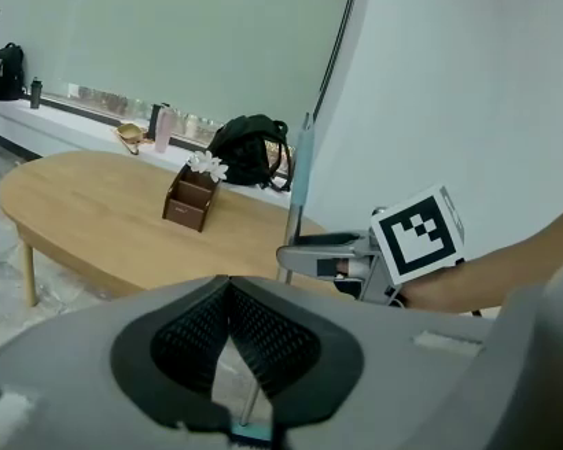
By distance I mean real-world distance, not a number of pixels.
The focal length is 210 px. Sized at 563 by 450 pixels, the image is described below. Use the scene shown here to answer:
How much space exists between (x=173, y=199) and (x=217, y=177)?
120 mm

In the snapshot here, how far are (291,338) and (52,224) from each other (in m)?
0.46

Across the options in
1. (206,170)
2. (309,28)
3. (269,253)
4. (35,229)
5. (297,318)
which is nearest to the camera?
(297,318)

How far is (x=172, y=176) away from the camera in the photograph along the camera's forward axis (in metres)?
0.63

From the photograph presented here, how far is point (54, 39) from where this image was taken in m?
0.48

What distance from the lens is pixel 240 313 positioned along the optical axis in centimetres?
10.3

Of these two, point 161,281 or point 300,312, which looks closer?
point 300,312

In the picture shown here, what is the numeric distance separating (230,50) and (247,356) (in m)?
1.24

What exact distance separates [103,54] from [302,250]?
5.032ft

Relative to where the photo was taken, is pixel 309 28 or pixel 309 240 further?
pixel 309 28

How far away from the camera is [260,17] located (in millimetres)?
754

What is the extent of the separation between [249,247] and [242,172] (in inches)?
20.74

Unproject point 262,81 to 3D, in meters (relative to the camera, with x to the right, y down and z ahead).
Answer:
(-0.065, -0.756, 0.941)

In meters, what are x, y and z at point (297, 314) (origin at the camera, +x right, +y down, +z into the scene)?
(0.007, 0.035, 0.083)

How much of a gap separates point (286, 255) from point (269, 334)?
0.593ft

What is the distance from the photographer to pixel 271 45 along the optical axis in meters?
0.85

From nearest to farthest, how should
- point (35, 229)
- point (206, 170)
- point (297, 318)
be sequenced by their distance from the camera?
point (297, 318) < point (35, 229) < point (206, 170)

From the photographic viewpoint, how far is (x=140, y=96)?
33.94 inches

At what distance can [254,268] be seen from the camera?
0.45m

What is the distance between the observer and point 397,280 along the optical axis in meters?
0.18

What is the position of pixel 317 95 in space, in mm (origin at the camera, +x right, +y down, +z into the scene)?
(233, -693, 1021)

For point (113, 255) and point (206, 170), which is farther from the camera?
point (206, 170)

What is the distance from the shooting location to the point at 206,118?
3.277 ft
